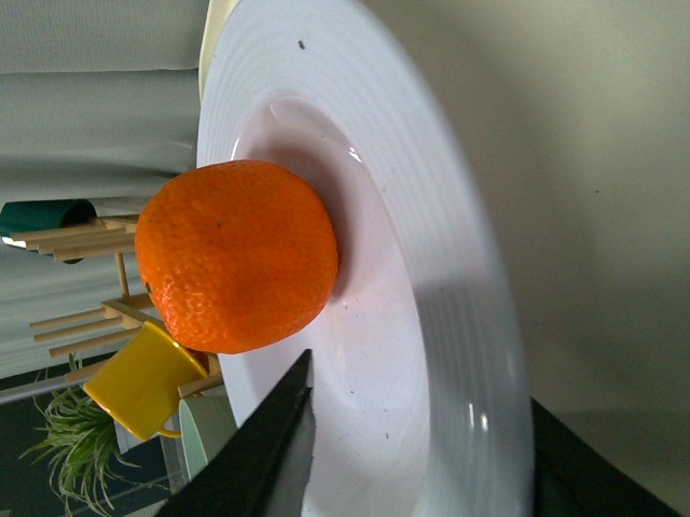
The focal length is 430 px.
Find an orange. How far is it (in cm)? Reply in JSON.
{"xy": [235, 245], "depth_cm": 13.3}
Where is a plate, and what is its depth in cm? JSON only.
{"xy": [315, 92], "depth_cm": 11.3}
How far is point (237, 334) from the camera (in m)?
0.142
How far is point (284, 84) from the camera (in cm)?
13.0
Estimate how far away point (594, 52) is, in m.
0.075
